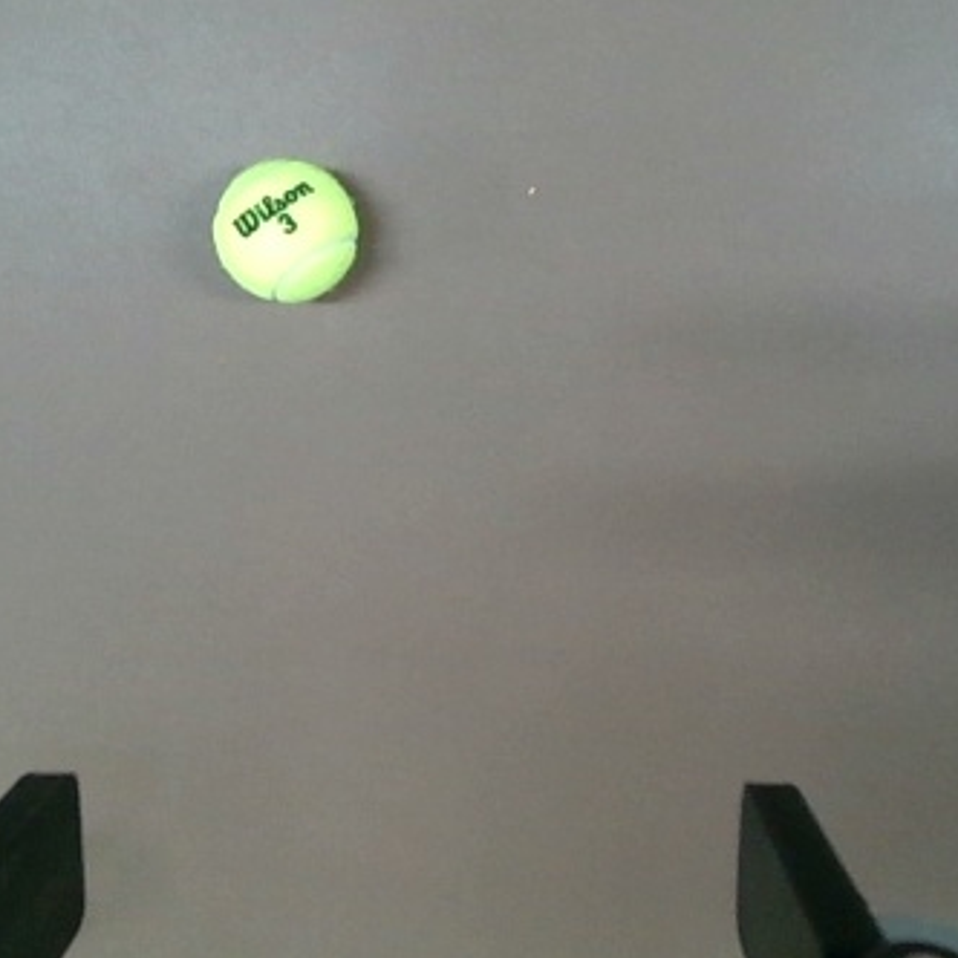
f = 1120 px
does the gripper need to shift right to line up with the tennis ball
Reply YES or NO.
NO
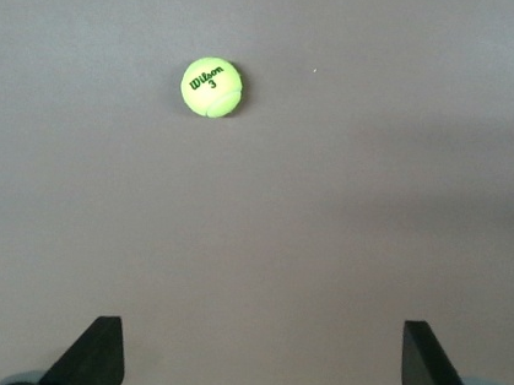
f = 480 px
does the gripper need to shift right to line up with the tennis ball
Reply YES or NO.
NO
